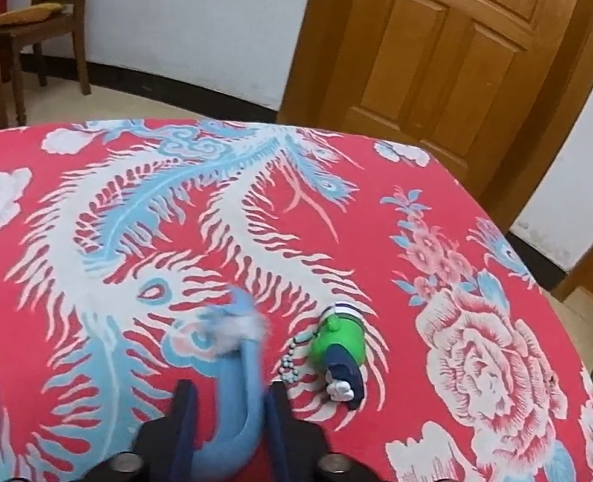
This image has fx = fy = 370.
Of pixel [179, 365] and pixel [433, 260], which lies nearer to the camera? Pixel [179, 365] is closer.
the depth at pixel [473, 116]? Looks like 1.31 m.
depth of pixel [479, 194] 1.47 m from the camera.
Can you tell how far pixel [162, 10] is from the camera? Looks like 1.25 m.
